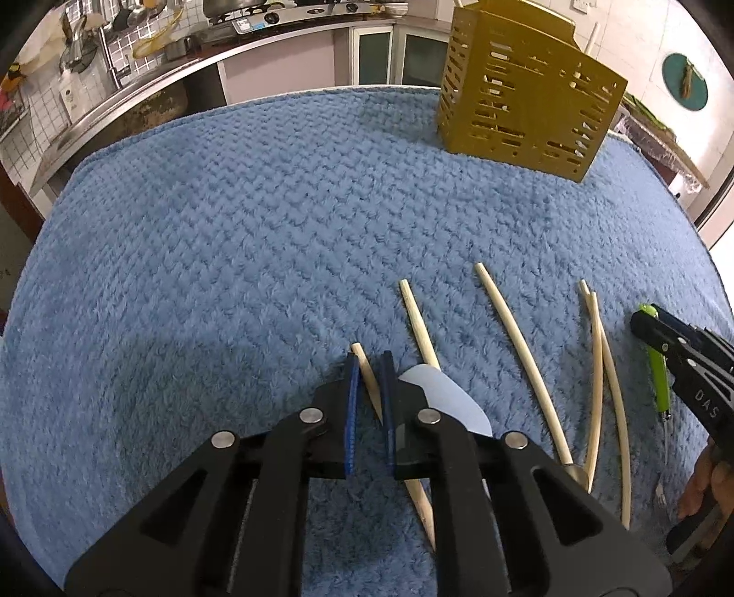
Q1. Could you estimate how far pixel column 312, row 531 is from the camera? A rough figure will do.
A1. 3 inches

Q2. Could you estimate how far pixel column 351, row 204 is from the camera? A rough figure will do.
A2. 7 inches

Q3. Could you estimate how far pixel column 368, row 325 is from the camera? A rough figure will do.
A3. 5 inches

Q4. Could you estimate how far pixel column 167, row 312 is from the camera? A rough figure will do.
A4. 5 inches

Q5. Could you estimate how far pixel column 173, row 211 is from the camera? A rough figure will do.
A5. 7 inches

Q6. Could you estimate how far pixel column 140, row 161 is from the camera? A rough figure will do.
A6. 9 inches

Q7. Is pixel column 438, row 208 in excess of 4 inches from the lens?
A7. Yes

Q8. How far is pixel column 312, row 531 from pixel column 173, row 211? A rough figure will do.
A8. 9 inches

